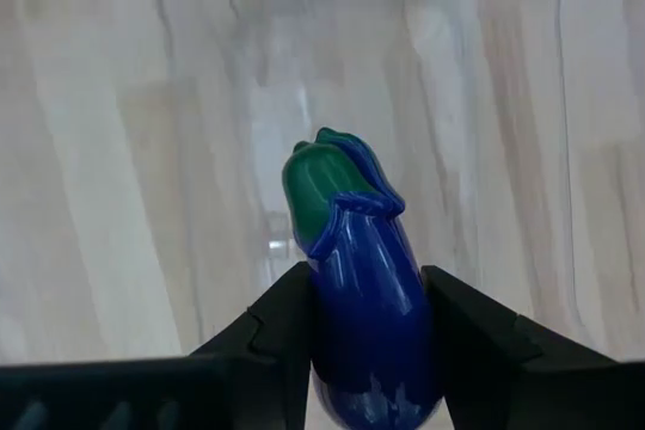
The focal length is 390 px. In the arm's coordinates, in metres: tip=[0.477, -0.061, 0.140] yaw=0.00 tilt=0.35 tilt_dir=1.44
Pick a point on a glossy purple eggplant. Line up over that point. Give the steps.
Glossy purple eggplant: at (379, 389)
Spot straight below the gripper: (377, 285)
Error right in the picture: about -0.002 m
Error up in the picture: about -0.020 m
Picture right, in the arm's axes = (cos(yaw), sin(yaw)) = (cos(0.00), sin(0.00)) = (1.000, 0.000)
Picture up, in the arm's axes = (-sin(yaw), cos(yaw)) = (0.000, 1.000)
Move = error right * picture right + error up * picture up = -0.002 * (1.000, 0.000) + (-0.020) * (0.000, 1.000) = (-0.002, -0.020) m
Target = tip + move = (0.477, -0.061) + (-0.002, -0.020) = (0.475, -0.081) m
Length of the move = sqrt((-0.002)^2 + (-0.020)^2) = 0.02010 m
Lined up before the move (within 0.02 m)? 0.02010 >= 0.02, so no
